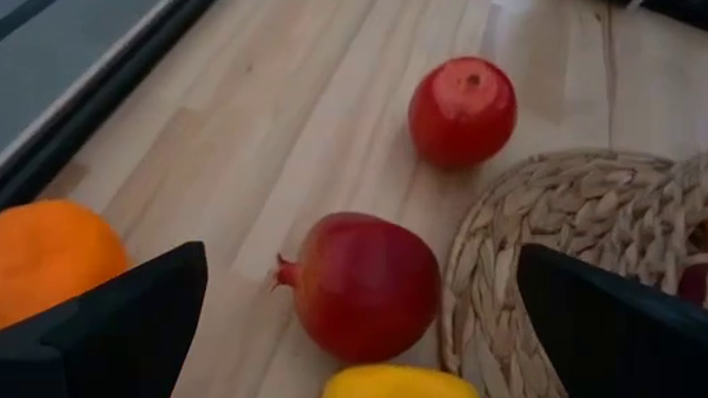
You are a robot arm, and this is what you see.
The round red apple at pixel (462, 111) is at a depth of 12.2 in.
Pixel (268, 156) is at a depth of 13.0 in.
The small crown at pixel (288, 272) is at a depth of 9.2 in.
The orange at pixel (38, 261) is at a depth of 7.9 in.
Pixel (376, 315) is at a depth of 8.7 in.
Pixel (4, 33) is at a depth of 52.9 in.
